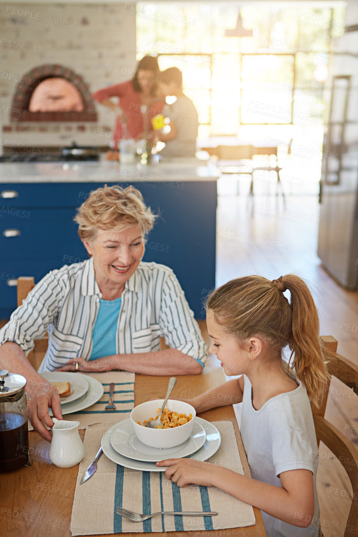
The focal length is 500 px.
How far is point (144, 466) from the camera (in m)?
0.942
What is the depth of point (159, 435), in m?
0.932
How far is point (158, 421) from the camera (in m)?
0.993
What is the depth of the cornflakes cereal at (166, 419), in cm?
99.2
